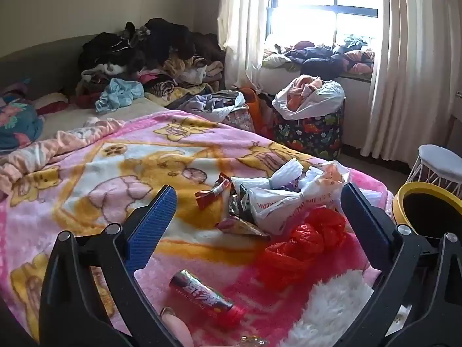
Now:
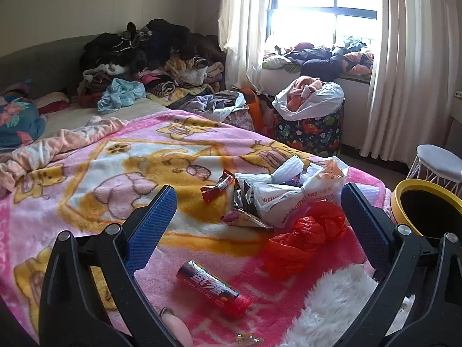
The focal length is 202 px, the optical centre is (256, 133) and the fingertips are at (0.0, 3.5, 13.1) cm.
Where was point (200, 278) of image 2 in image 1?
[192, 289]
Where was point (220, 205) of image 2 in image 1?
[215, 211]
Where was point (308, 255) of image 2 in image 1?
[305, 265]
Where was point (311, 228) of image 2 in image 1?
[309, 237]
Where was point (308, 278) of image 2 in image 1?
[305, 288]
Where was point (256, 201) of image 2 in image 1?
[253, 207]
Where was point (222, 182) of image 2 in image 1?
[218, 186]
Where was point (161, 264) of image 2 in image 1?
[154, 272]
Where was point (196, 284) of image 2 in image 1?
[188, 294]
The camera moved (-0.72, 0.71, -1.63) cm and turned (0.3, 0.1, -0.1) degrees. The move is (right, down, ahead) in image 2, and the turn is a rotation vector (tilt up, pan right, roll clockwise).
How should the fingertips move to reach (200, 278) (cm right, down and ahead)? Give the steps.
Same point in image 1: (192, 289)
Lens distortion: too large to triangulate
Estimated depth ≈ 18.2 cm
Right of the camera ≈ -6.5 cm
Down from the camera ≈ 16.9 cm
Offset = (right, down, depth) - fingertips = (-6.5, 16.9, 18.2) - (0.0, 3.5, 13.1) = (-6.5, 13.4, 5.1) cm
Between the fingers? no
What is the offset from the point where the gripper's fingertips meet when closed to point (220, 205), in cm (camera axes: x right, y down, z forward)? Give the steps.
Same point in image 1: (215, 211)
Lens distortion: small
Without the rotation = (215, 211) rotated by (-0.3, -0.1, 0.1) degrees = (214, 212)
Shift in y = 212 - 205 = 7 px, too small to triangulate
Estimated depth ≈ 33.8 cm
Right of the camera ≈ -6.3 cm
Down from the camera ≈ 12.8 cm
Offset = (right, down, depth) - fingertips = (-6.3, 12.8, 33.8) - (0.0, 3.5, 13.1) = (-6.3, 9.3, 20.7) cm
Between the fingers? no
